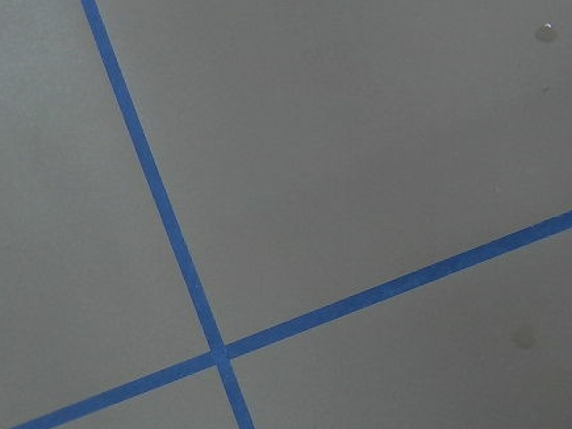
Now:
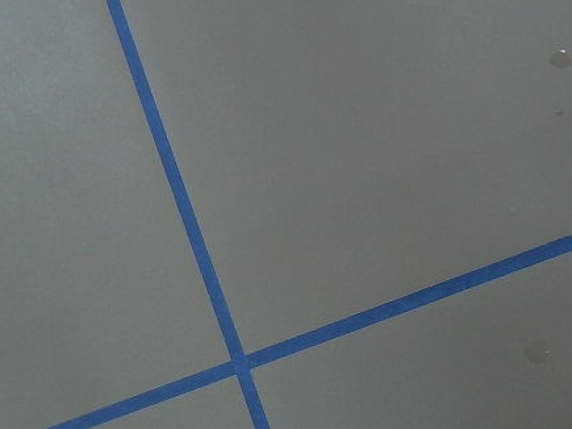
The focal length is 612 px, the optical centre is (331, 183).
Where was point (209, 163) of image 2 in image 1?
[184, 148]
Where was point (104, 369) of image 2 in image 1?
[80, 362]
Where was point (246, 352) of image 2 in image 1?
[225, 341]
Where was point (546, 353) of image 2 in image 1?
[533, 337]
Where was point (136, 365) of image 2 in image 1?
[112, 357]
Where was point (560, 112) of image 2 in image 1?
[546, 88]
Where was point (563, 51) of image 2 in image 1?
[549, 26]
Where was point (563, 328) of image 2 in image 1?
[551, 311]
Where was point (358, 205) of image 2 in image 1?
[338, 189]
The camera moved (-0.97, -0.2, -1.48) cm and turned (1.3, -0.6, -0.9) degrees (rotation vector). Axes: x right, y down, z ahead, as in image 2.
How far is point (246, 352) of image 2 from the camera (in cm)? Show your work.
Same point in image 1: (225, 341)
Lens distortion: small
With the camera's turn undone = (225, 341) rotated by (-1.3, 0.6, 0.9) degrees = (228, 354)
Disparity in x = 228 - 246 = -18 px
Pixels from centre = 228 - 331 = -103 px
Depth = (focal length * move right - pixels from centre * move ahead) / disparity = (612 * (-0.97) - (-103) * (-1.48)) / (-18) = (-593.64 - 152.44) / (-18) = -746.08 / (-18) = 41.4 cm
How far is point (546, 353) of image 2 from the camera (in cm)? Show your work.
Same point in image 1: (533, 337)
Lens distortion: small
With the camera's turn undone = (533, 337) rotated by (-1.3, 0.6, 0.9) degrees = (539, 356)
Disparity in x = 539 - 546 = -7 px, too small to triangulate
Depth by eye: about 39.0 cm
